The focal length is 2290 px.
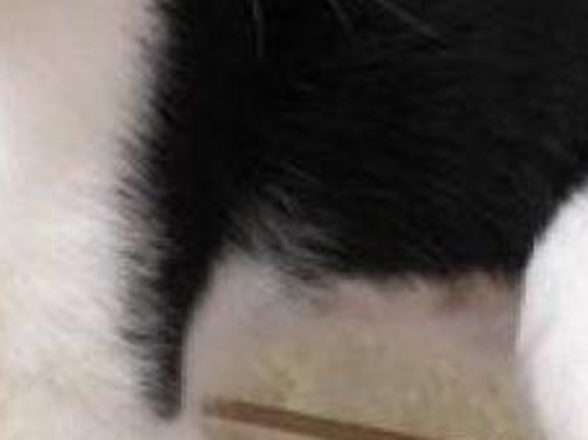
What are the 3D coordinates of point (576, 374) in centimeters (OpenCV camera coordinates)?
(11, 6, 89)

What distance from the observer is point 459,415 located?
4.68 ft

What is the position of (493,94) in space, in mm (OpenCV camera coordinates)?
(81, -51, 934)

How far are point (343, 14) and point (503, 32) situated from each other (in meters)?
0.07

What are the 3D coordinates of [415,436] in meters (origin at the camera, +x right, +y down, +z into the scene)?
(0.08, 0.14, 1.46)

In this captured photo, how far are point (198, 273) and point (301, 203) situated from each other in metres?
0.06

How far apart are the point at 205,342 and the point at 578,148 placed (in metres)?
0.18

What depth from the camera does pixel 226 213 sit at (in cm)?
95

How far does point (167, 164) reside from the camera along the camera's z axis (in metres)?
0.90

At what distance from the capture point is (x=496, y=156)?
0.93m

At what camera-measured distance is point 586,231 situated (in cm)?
91

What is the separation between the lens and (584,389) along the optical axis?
35.0 inches

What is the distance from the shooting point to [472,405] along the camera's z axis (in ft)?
4.64

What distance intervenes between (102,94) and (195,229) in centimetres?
7

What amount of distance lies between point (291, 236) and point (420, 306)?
0.10 meters

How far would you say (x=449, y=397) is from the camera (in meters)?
1.43

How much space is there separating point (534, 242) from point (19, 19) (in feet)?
0.74

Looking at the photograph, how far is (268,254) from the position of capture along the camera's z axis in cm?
97
